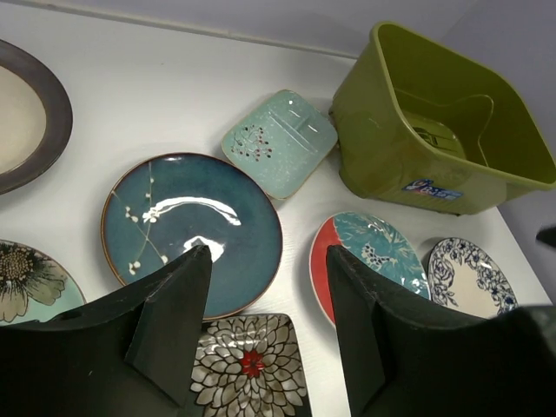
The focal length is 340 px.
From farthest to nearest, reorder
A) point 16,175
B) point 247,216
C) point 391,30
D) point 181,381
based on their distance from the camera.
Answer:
point 391,30, point 247,216, point 16,175, point 181,381

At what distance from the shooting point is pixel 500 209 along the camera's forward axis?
0.77 metres

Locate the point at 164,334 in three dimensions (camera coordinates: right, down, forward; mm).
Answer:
(-32, 33, 92)

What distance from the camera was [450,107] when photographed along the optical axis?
72.4 cm

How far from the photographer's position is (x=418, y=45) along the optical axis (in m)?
0.58

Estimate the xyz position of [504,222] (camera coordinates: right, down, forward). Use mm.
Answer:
(497, 20, 747)

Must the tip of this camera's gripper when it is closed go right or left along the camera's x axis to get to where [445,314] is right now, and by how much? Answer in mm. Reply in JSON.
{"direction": "right", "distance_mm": 41}

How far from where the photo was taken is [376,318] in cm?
7.5

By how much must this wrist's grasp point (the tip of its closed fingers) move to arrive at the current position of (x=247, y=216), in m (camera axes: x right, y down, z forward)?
(-0.038, -0.012, 0.303)

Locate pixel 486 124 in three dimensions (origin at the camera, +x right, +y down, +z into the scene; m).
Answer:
(0.434, -0.188, 0.710)

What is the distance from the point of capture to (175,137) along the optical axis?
471 mm

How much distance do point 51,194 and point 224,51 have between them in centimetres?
37.8

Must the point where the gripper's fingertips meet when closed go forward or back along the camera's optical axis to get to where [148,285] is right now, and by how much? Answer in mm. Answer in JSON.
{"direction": "back", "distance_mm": 53}

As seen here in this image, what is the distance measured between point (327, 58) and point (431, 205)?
37.7cm

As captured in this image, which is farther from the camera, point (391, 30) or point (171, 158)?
point (391, 30)

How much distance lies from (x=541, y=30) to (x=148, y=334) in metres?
0.91

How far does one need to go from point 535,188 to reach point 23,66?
2.398ft

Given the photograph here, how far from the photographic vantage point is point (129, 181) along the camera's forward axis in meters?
0.39

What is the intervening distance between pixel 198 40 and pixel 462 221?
1.984 ft

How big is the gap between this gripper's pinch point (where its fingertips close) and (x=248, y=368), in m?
0.27

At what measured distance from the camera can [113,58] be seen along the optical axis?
0.48m

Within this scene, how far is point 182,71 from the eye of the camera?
20.88 inches

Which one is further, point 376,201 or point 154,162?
point 376,201

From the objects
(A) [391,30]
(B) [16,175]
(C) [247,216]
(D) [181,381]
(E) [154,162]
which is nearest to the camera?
(D) [181,381]

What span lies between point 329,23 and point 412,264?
1.680 feet

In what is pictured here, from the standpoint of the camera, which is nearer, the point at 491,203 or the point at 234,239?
the point at 234,239

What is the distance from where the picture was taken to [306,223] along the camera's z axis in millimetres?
507
